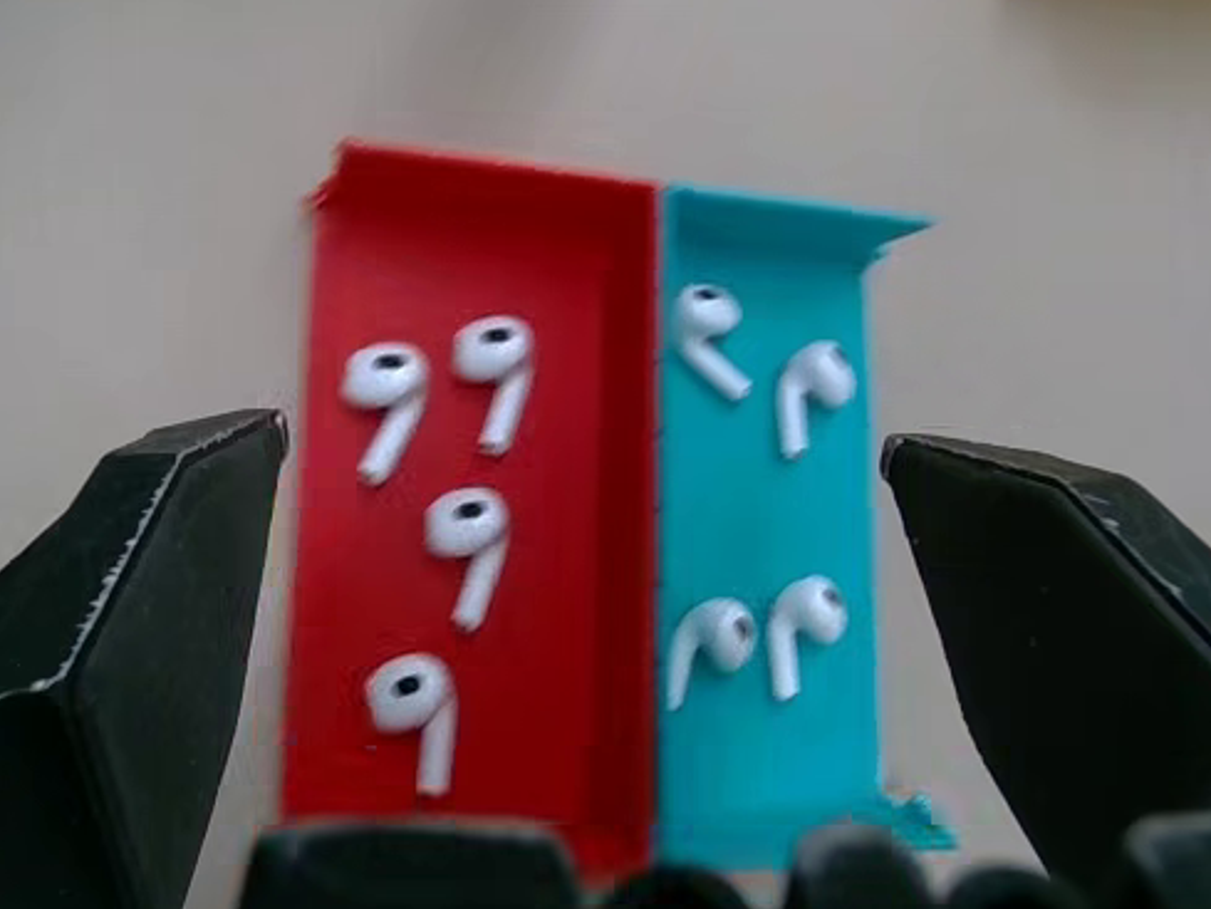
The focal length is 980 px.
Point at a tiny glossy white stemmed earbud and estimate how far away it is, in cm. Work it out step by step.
Location: (813, 610)
Edge pixels: (771, 665), (834, 585)
Size in the image = √((834 − 771)² + (665 − 585)²) = 102 px
Actual size ≈ 2.5 cm
Depth = focal length × actual size / size in the image = 980 × 2.5 / 102 = 24.0 cm
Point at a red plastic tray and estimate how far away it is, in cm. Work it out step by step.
Location: (432, 241)
Edge pixels: (300, 499), (653, 520)
Size in the image = √((653 − 300)² + (520 − 499)²) = 354 px
Actual size ≈ 7.8 cm
Depth = focal length × actual size / size in the image = 980 × 7.8 / 354 = 21.6 cm
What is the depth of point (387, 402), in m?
0.217
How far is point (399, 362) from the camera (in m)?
0.218
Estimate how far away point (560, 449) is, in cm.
23.3
